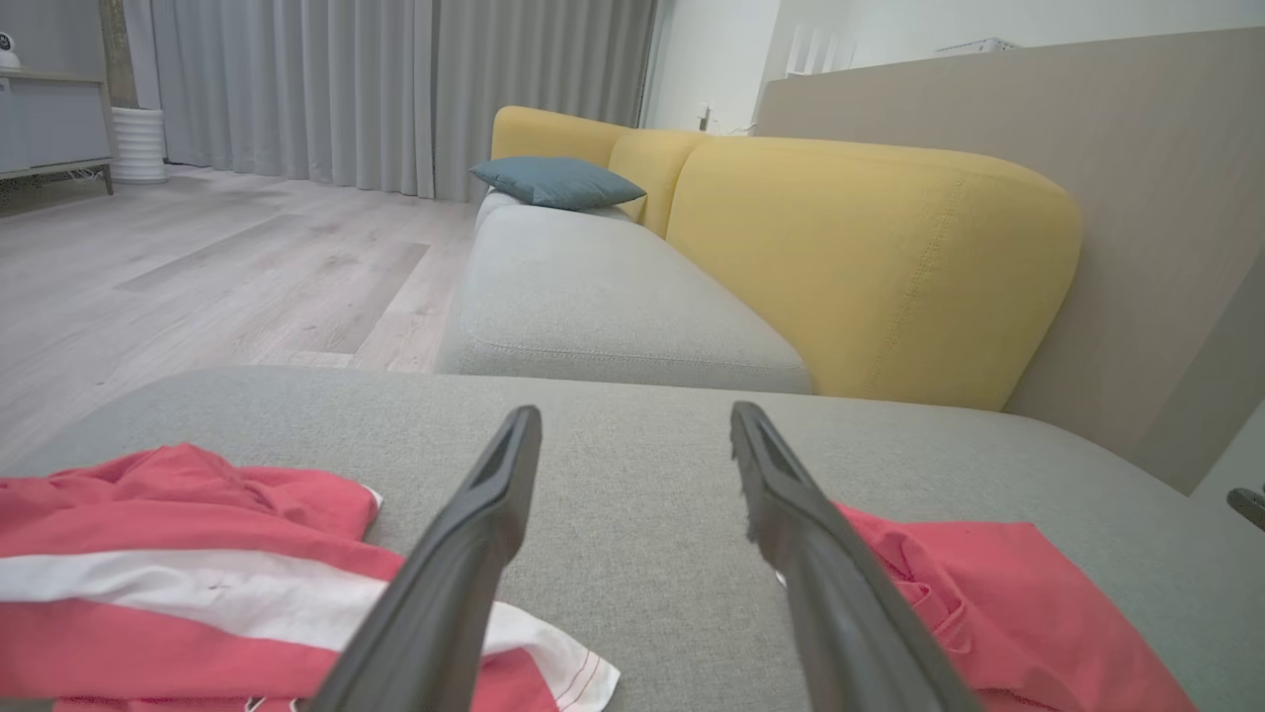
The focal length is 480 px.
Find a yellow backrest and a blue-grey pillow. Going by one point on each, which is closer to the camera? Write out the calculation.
Yellow backrest: at (897, 250), depth ≈ 67.6 cm
Blue-grey pillow: at (550, 181), depth ≈ 163.4 cm
Depths: 67.6 < 163.4
Closer: yellow backrest
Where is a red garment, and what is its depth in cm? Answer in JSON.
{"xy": [1048, 651], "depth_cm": 22.9}
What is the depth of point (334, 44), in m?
2.931
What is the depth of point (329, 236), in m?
2.111
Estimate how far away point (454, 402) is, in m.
0.405
